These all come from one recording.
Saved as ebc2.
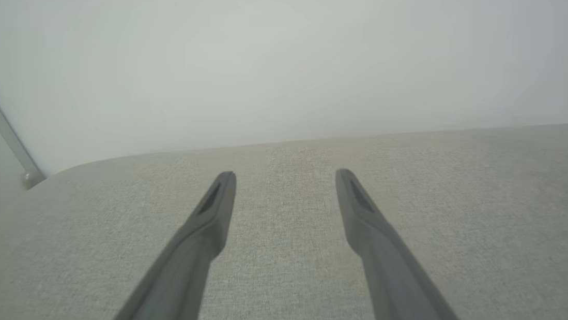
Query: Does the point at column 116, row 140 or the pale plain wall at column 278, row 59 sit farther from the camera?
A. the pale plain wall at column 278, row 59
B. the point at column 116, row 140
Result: B
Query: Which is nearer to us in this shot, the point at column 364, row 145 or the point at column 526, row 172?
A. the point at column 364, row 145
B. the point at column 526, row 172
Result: B
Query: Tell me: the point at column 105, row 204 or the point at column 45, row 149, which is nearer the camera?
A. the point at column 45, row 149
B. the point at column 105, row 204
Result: B
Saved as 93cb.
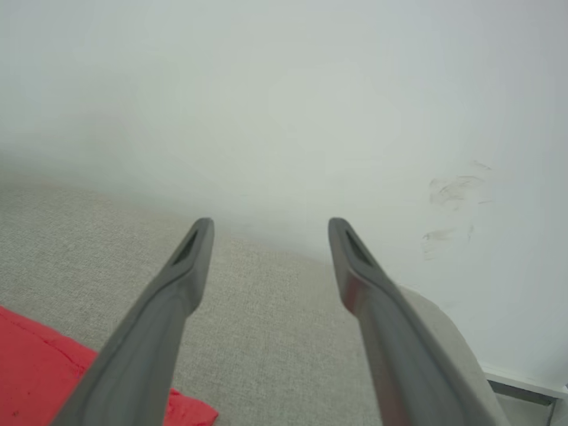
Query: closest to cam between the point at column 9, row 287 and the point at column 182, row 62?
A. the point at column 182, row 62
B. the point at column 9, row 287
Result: B
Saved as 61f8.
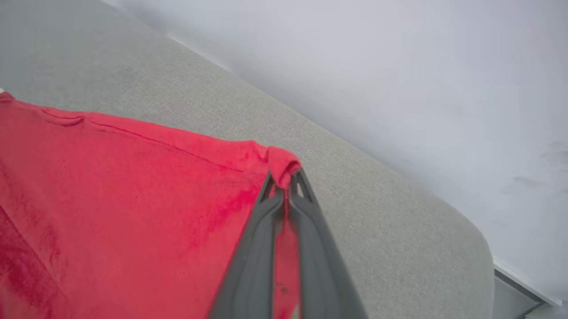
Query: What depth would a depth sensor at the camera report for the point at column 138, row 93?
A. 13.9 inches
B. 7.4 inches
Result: A
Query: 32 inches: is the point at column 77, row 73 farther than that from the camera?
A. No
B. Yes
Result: A
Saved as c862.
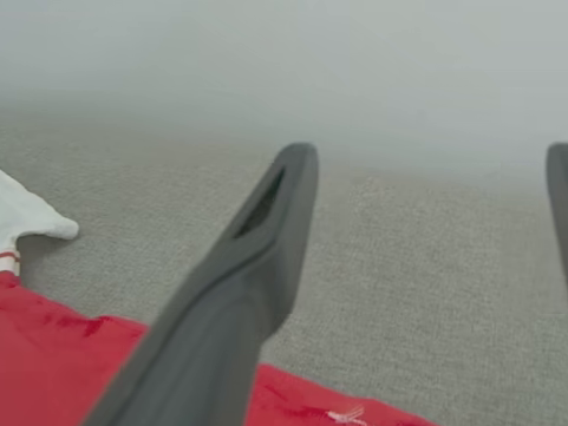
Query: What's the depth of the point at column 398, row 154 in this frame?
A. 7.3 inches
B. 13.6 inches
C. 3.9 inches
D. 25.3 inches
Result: D
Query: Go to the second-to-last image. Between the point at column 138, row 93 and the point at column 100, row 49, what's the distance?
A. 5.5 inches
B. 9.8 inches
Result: A
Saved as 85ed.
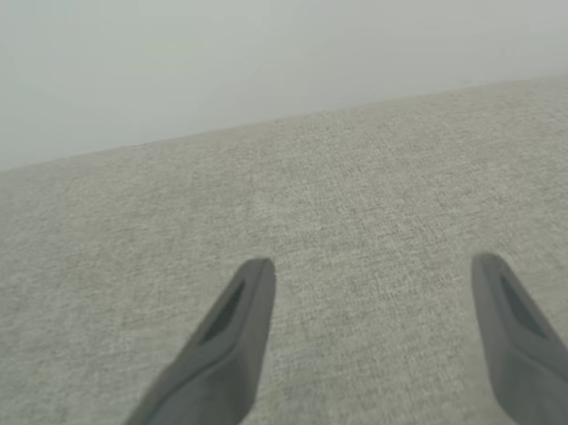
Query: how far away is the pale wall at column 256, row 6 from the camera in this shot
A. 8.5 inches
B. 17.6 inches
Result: B
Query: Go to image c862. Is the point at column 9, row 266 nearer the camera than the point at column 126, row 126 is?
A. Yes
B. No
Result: A
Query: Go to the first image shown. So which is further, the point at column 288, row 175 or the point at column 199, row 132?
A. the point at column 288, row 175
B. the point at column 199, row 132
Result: B
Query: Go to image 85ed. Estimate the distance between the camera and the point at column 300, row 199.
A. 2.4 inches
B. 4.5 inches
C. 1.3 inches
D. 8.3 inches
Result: D
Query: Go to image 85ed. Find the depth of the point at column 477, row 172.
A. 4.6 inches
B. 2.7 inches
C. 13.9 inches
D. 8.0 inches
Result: D
